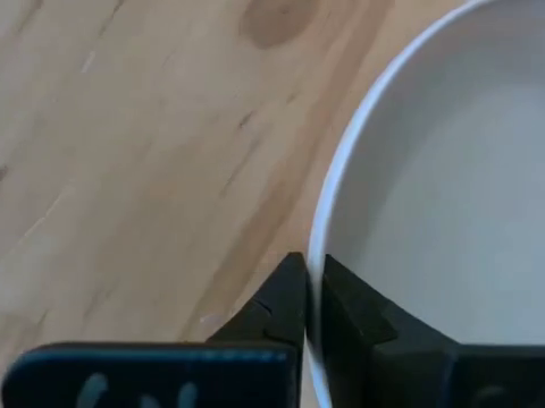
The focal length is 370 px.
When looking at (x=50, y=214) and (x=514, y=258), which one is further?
(x=514, y=258)

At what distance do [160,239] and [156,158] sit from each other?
22mm

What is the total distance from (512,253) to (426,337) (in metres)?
0.108

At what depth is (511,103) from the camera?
5.31 inches

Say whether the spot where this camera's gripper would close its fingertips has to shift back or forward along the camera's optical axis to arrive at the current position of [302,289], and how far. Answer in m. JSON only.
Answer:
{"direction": "back", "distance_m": 0.029}

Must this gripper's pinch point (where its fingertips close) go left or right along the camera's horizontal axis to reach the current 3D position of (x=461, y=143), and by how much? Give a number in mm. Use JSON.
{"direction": "right", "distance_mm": 55}

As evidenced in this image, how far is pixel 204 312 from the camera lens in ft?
0.348

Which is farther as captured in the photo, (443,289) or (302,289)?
(443,289)

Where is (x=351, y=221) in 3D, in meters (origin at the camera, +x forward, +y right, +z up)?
(0.114, 0.025, -0.005)

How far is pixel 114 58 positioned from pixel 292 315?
0.077 meters

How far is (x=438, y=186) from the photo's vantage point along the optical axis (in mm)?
128

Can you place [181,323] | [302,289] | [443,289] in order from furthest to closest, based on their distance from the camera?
[443,289], [181,323], [302,289]

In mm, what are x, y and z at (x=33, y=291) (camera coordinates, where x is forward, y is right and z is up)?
(91, -59, -22)

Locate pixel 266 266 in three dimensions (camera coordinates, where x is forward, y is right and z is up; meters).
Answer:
(0.112, -0.002, -0.019)

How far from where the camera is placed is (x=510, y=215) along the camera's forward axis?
14.1cm

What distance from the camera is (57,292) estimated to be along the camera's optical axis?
92mm

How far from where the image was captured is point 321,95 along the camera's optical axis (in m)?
0.115

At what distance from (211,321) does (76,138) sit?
0.061 meters

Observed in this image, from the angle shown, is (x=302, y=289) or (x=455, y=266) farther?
(x=455, y=266)

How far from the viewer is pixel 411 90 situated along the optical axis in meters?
0.116

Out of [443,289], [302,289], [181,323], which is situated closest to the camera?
[302,289]

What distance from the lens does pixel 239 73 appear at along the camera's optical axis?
4.16 inches

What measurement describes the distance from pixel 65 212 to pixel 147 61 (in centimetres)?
4.4

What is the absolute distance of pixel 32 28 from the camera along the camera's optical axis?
88 millimetres

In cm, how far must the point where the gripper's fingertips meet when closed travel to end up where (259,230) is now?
2.0

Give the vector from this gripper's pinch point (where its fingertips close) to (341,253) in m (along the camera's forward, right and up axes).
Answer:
(0.004, 0.009, 0.005)

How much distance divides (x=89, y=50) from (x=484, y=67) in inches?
4.93
